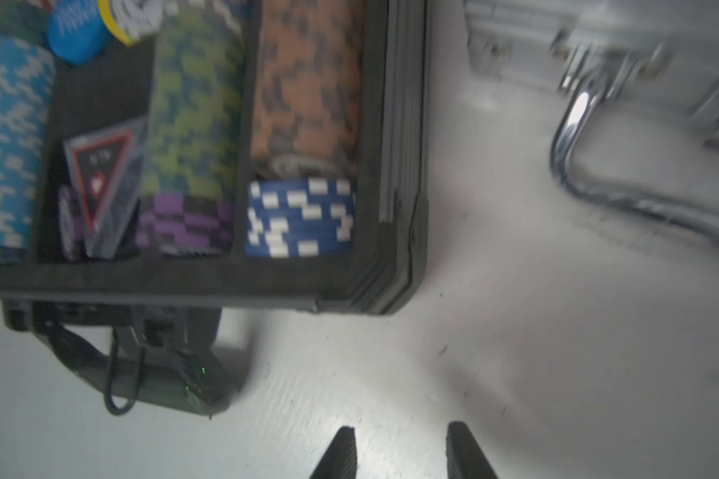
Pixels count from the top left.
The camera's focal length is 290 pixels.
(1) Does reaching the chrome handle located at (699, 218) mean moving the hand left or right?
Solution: Relative to the end effector, the chrome handle located at (699, 218) falls on the right.
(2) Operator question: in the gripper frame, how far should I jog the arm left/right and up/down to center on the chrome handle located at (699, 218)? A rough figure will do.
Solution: The in-plane displacement from the gripper axis to the chrome handle located at (699, 218) amounts to 0.11 metres to the right and 0.06 metres up.
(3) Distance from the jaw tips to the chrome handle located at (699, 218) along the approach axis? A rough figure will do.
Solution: The remaining forward travel before the fingers are even with the chrome handle located at (699, 218) is 0.03 metres.
